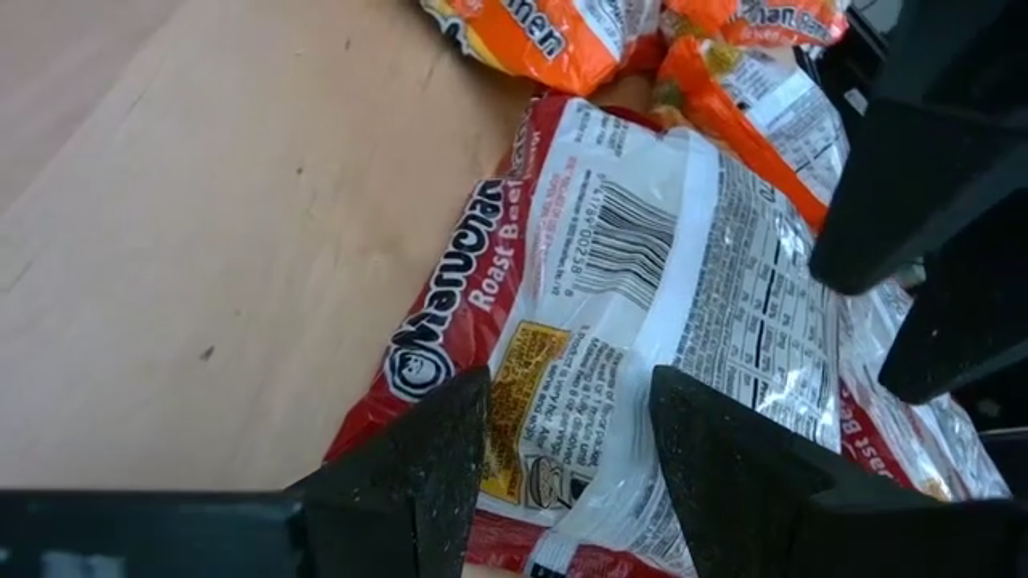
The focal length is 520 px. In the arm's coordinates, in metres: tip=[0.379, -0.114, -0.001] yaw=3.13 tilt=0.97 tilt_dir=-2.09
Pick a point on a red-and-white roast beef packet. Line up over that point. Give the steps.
Red-and-white roast beef packet: at (644, 321)
Going straight down, the gripper lands at: (566, 385)
Gap right in the image: about 0.016 m
Gap up in the image: about 0.014 m
Image right, in the arm's axes = (cos(yaw), sin(yaw)) = (cos(3.13), sin(3.13)) = (-1.000, 0.012)
Image up, in the arm's axes = (-sin(yaw), cos(yaw)) = (-0.012, -1.000)
Move = gap right * image right + gap up * image up = 0.016 * (-1.000, 0.012) + 0.014 * (-0.012, -1.000) = (-0.016, -0.014) m
Target = tip + move = (0.379, -0.114) + (-0.016, -0.014) = (0.363, -0.128) m
Length of the move = sqrt((-0.016)^2 + (-0.014)^2) = 0.021 m
Lined up already (within 0.02 m)? 0.021 >= 0.02, so no
